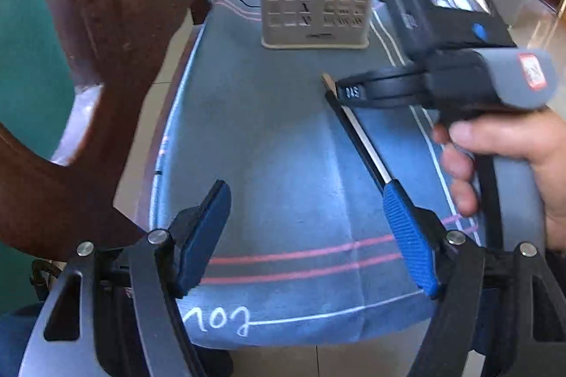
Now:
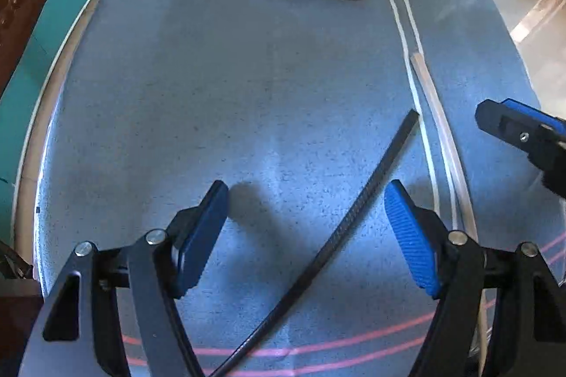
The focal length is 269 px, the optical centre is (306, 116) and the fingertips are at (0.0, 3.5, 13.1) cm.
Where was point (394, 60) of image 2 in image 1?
[393, 88]
